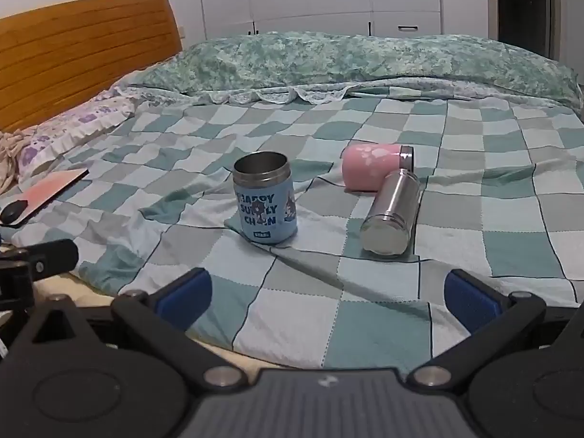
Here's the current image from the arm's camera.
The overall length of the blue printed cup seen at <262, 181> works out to 13 cm.
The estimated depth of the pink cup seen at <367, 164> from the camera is 56 cm.
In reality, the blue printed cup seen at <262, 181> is 7 cm wide.
